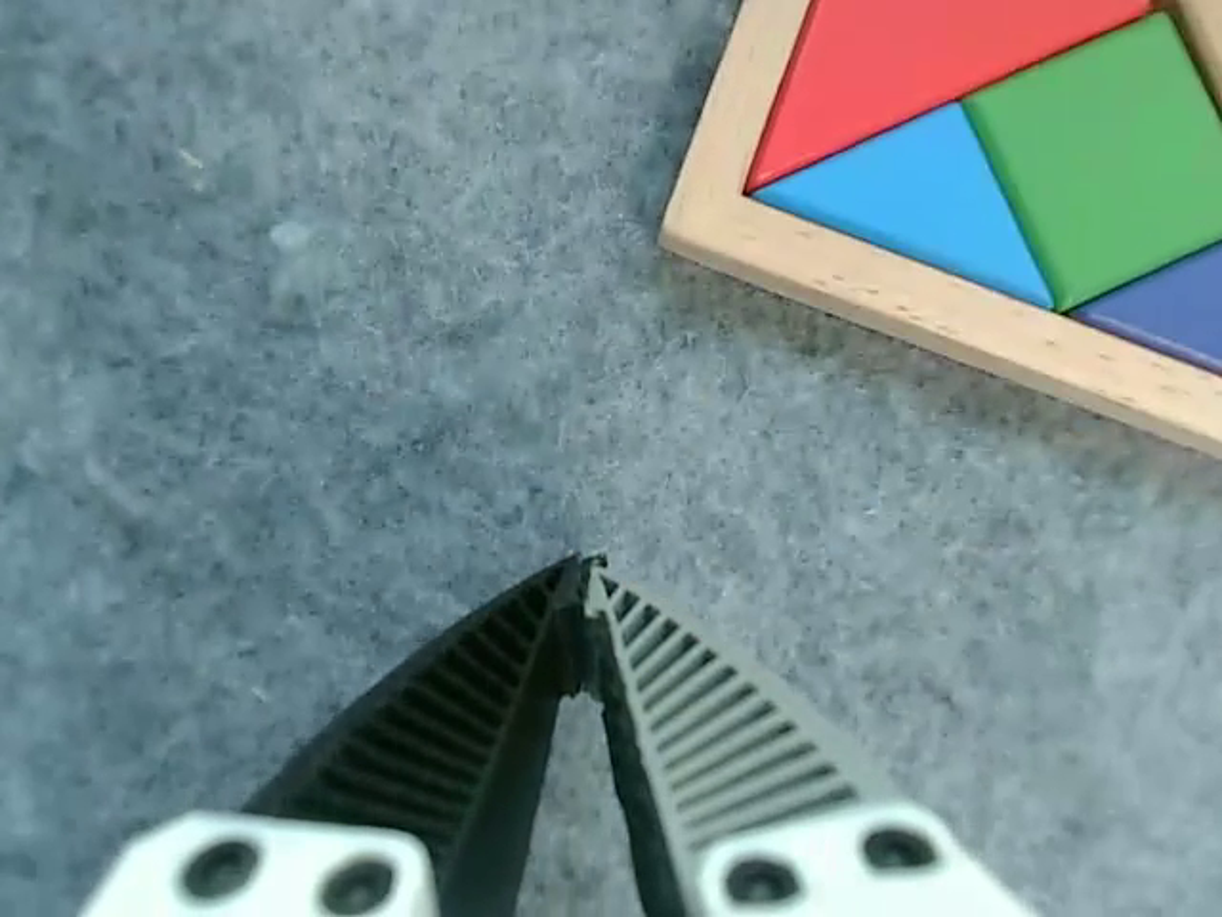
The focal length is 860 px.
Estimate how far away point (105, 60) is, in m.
0.13
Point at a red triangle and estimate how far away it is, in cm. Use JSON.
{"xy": [875, 65], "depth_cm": 12.8}
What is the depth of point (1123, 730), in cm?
13.4
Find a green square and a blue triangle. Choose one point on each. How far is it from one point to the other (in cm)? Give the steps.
Green square: pixel (1100, 138), depth ~ 12.9 cm
Blue triangle: pixel (913, 190), depth ~ 12.8 cm
Offset across the image ~ 2.9 cm
Depth offset = 12.9 - 12.8 = 0.1 cm
Distance = sqrt(offset across the image**2 + depth offset**2) = sqrt(2.9**2 + 0.1**2) = 2.9 cm
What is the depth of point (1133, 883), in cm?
13.2
